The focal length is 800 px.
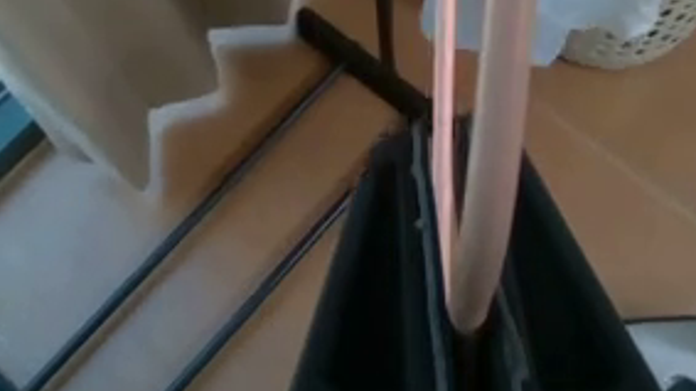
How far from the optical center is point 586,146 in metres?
1.307

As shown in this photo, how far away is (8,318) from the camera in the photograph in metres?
1.285

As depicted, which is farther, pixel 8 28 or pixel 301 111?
pixel 301 111

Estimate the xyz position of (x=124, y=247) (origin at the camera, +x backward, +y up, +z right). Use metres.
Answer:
(-1.316, -0.083, -0.365)

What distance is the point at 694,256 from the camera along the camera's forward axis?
3.991 ft

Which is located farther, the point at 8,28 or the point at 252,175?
the point at 252,175

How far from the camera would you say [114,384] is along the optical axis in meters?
1.225

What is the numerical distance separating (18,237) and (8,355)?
0.198m

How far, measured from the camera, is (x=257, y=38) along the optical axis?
141.4 cm

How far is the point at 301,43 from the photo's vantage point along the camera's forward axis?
1413 millimetres

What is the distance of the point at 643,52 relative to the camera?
4.254 feet

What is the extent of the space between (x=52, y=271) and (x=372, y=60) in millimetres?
629

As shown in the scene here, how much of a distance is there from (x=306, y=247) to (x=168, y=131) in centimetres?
33.4

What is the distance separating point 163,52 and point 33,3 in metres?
0.265

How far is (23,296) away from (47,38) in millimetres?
521

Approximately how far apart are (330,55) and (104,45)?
1.370 ft

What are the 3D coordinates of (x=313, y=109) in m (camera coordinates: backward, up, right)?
(-1.370, 0.149, -0.058)

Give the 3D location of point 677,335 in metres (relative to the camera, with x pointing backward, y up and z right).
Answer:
(-0.890, -0.159, 0.376)

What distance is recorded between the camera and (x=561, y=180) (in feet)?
4.210

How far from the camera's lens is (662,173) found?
1.275 metres
